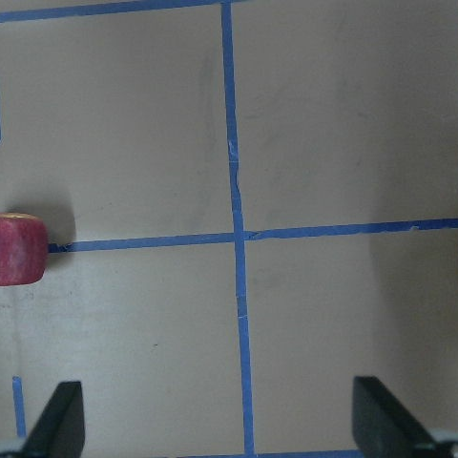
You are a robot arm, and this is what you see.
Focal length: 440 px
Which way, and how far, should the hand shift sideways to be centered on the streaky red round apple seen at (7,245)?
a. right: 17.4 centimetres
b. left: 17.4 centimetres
b
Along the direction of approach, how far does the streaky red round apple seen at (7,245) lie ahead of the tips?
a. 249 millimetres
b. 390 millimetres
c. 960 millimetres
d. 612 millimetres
a
